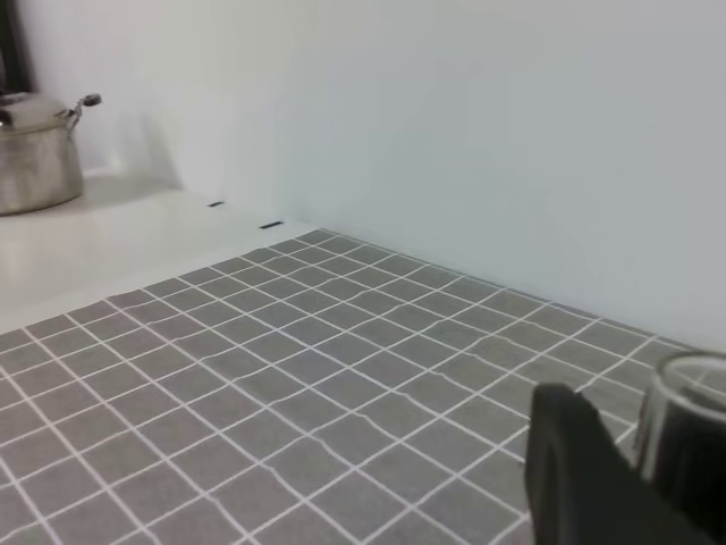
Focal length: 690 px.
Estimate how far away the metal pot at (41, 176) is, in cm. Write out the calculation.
Actual size ≈ 17.3 cm
Edges: (50, 98), (50, 206)
Size in pixels = 206 - 98 = 108 px
Distance = focal length * actual size / size in pixels = 690 * 17.3 / 108 = 110.5 cm
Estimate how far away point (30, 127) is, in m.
1.018
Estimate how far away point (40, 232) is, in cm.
94.8
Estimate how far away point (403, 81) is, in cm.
68.4
